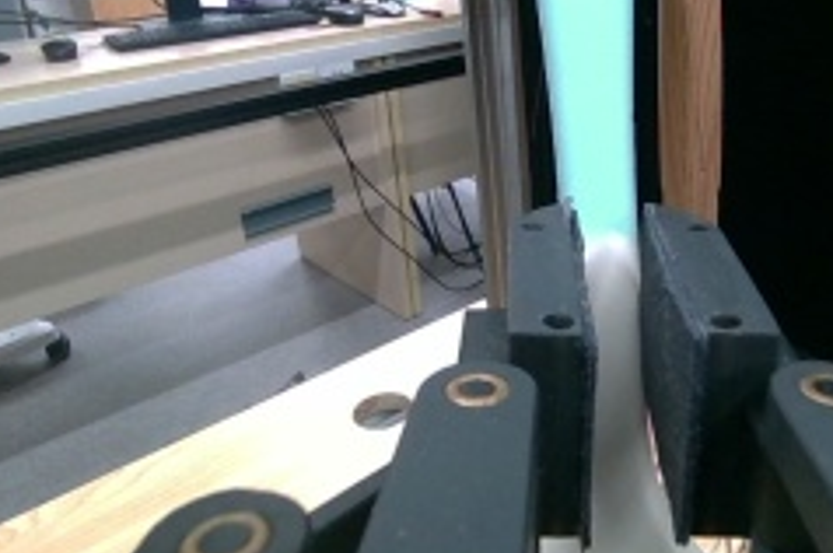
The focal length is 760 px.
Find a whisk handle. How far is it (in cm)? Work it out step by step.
Pixel: (694, 1)
Edges: (659, 14), (719, 14)
Size in the image = 719 - 659 = 60 px
Physical size ≈ 1.7 cm
Distance from the camera = focal length × physical size / size in the image = 760 × 1.7 / 60 = 21.5 cm
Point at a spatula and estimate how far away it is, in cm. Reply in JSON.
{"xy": [582, 19], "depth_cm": 10.2}
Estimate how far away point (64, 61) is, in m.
1.418
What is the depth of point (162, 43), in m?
1.554
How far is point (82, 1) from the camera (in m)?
1.830
